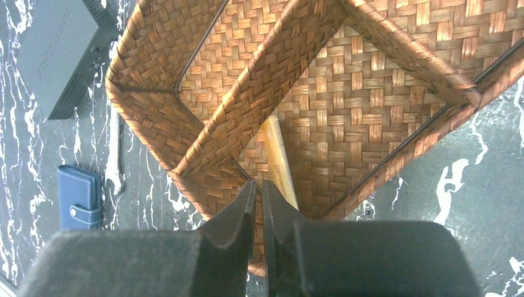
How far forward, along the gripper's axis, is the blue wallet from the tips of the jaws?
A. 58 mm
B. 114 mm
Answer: B
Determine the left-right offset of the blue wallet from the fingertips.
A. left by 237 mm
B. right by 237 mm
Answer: A
